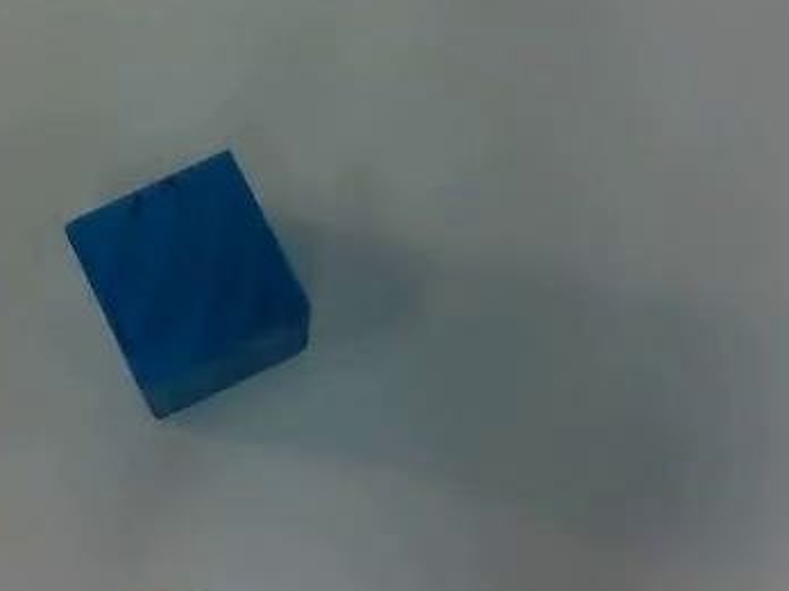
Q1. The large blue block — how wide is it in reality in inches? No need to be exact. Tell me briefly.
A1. Probably around 2 inches.

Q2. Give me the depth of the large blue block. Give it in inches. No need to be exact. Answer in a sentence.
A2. The depth is 14 inches.

